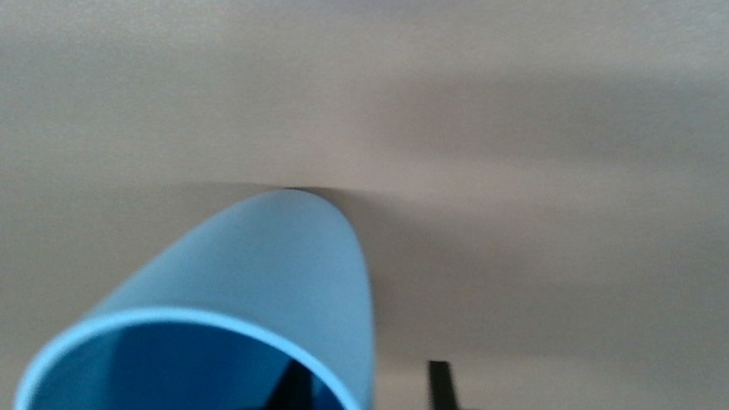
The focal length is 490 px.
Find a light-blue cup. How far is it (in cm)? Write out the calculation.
Location: (264, 289)
Opposite edges: (45, 347), (372, 351)
Span in the image = √((372 - 45)² + (351 - 347)²) = 327 px
Physical span ≈ 7.1 cm
Distance from the camera = focal length · physical span / span in the image = 490 · 7.1 / 327 = 10.6 cm
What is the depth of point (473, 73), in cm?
18.1
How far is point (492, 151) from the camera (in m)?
0.19
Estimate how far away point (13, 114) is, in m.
0.19
